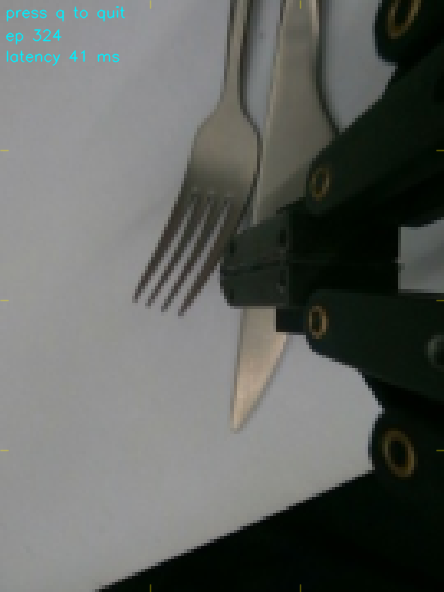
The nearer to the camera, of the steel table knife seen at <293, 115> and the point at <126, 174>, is the steel table knife seen at <293, 115>.
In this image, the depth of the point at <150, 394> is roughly 15 cm.
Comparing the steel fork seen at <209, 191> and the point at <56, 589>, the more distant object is the point at <56, 589>.
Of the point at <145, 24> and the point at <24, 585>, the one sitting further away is the point at <24, 585>.
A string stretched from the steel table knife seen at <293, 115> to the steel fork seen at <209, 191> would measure 3 cm.
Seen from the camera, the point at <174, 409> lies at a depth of 15 cm.
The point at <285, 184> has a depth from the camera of 10 cm.
